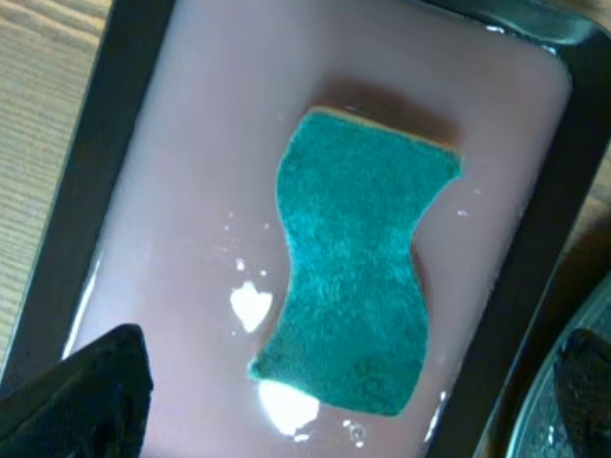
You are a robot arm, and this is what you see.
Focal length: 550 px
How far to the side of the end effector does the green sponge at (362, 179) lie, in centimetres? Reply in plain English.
Approximately 0.4 centimeters to the right.
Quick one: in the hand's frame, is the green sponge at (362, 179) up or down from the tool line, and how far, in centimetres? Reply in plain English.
It's 2.7 centimeters down.
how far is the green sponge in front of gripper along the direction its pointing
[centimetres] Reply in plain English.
Approx. 11.7 centimeters.
